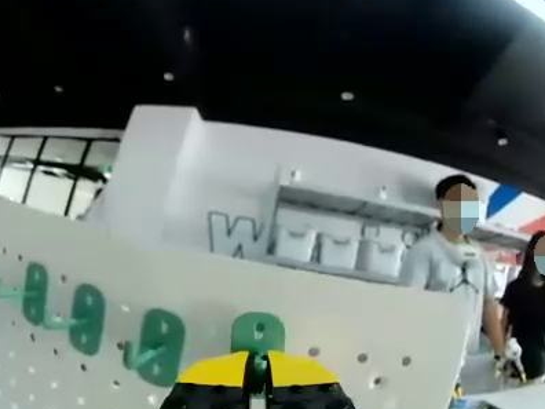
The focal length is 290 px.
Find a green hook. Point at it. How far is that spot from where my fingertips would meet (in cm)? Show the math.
Where the fingertips would meet: at (281, 335), depth ≈ 12.8 cm
Green hook: at (258, 338), depth ≈ 12.3 cm
Ahead = object depth − fingertip depth = 12.3 − 12.8 = -0.5 cm
Right of the fingertips ≈ -1.1 cm
Down from the fingertips ≈ -0.1 cm
Straight-line distance = √(ahead² + right² + down²) = √((-0.5)² + (-1.1)² + (-0.1)²) = 1.2 cm
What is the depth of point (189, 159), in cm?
276.7
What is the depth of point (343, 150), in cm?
273.2
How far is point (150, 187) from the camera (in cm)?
257.4
